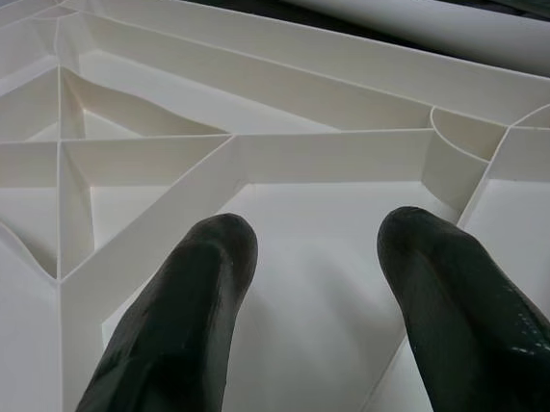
I need to know: is the ribbed underside @ [289, 155] over 150 millimeters from the camera? -> yes
Camera distance of the point at [160, 72]? Report lengths in millimetres. -> 311 millimeters
camera-to-point at [462, 117] minus camera-to-point at [207, 291]? Report lengths in millimetres. -> 118 millimeters
So how far away from us is the point at [395, 35] in this picture? Report lengths in millimetres. -> 320 millimeters
Work out how far the point at [10, 313] is from the camera's viewpoint. Report lengths in millimetres. -> 147 millimeters
How much distance lies between the point at [100, 175] and the ribbed underside @ [289, 155], point to point? Report lengths in millimetres. -> 102 millimeters
the depth at the point at [100, 175]? Report lengths in millimetres. -> 211 millimeters
